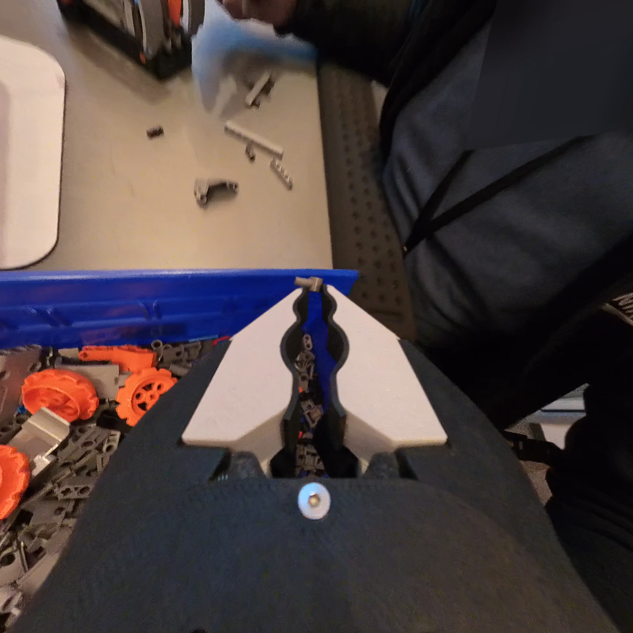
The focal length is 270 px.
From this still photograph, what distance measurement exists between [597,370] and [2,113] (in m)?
0.573

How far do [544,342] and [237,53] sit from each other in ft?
1.697

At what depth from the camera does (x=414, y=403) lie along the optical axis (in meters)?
0.072

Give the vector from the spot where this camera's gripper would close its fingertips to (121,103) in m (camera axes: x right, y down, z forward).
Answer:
(-0.199, -0.202, 0.119)

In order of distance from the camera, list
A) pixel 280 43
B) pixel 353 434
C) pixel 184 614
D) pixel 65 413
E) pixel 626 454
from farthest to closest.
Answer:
pixel 280 43 > pixel 626 454 > pixel 65 413 > pixel 353 434 > pixel 184 614

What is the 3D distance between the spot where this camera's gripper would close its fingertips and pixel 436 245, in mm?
242

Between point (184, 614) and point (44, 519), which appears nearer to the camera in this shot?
point (184, 614)

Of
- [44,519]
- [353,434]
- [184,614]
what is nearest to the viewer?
[184,614]

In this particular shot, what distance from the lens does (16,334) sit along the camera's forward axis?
15.2cm

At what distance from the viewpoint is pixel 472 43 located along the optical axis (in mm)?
265

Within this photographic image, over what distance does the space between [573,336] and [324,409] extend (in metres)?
0.246

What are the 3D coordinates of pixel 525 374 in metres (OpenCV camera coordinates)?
(0.222, 0.061, 0.282)

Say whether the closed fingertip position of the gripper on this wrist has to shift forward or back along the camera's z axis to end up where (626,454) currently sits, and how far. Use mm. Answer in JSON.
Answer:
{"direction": "forward", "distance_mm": 49}

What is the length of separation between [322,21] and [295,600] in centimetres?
56.7

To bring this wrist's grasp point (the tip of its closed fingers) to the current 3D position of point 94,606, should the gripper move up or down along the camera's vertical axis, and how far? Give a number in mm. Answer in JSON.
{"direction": "down", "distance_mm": 57}

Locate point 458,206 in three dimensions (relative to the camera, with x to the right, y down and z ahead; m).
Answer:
(0.157, -0.122, 0.294)

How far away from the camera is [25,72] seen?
0.238m

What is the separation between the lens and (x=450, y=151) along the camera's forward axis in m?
0.295

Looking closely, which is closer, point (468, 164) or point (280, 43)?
point (468, 164)

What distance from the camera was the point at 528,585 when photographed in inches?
1.57

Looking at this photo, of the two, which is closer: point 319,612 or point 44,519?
point 319,612

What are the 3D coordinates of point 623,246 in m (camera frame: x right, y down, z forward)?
(0.249, -0.057, 0.215)

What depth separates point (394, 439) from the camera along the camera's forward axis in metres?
0.063

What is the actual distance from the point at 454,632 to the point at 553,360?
1.065ft

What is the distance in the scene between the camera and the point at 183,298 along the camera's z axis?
0.162 m

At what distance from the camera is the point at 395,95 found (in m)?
0.340

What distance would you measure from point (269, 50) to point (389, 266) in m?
0.371
